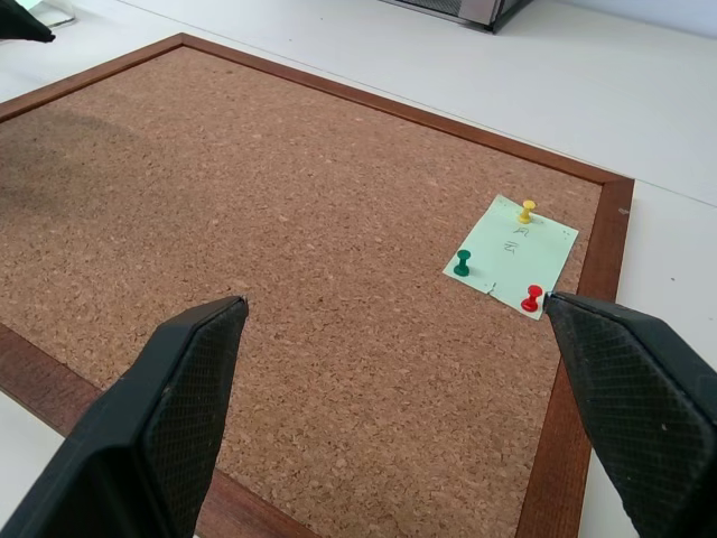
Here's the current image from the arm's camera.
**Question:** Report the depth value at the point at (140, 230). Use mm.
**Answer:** The point at (140, 230) sits about 225 mm away.

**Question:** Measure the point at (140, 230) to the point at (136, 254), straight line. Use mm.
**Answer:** Roughly 18 mm in a straight line.

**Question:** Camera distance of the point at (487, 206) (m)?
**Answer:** Somewhere near 0.260 m.

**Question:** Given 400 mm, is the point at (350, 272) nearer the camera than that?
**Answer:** Yes.

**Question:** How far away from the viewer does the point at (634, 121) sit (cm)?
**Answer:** 36.1 cm.

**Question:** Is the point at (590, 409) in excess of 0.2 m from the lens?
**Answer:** No.

